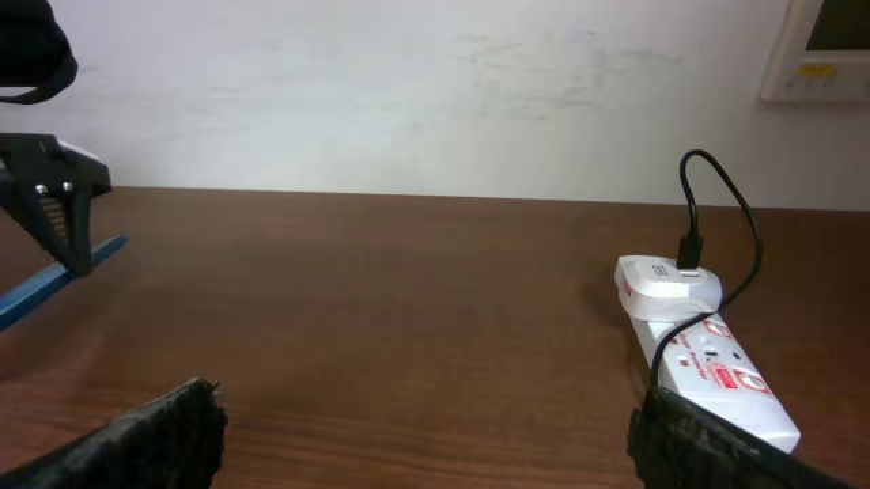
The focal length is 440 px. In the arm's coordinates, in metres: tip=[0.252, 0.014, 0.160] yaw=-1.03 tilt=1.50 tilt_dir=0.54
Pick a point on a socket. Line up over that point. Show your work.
Socket: pixel (707, 367)
Spot straight below the gripper: below the image
Gap right in the image ≈ 0.184 m
Gap up in the image ≈ 0.158 m
Image right, in the arm's axes = (cos(yaw), sin(yaw)) = (cos(-1.03), sin(-1.03)) = (0.515, -0.857)
Image up, in the arm's axes = (-sin(yaw), cos(yaw)) = (0.857, 0.515)
Move = gap right × image right + gap up × image up = 0.184 × (0.515, -0.857) + 0.158 × (0.857, 0.515) = (0.230, -0.076) m
New position = tip + move = (0.252, 0.014) + (0.230, -0.076) = (0.482, -0.062) m
Length of the move = √(0.230² + (-0.076)²) = 0.242 m
Already lined up (within 0.02 m)? 0.242 ≥ 0.02, so no
